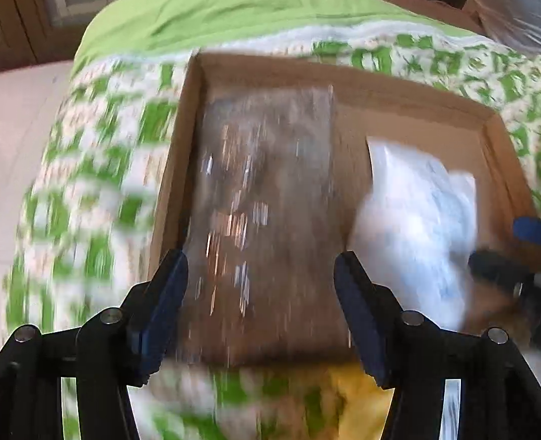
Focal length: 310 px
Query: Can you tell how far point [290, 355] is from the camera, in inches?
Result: Looks like 5.8 in.
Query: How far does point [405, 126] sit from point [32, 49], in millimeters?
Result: Looks like 1280 mm.
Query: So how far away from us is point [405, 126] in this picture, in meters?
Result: Somewhere near 0.251 m.
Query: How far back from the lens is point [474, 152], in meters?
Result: That's 0.259 m.
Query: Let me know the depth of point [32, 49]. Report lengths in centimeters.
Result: Close to 78.6 cm.
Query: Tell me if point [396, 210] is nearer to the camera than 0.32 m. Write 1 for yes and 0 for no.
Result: 1
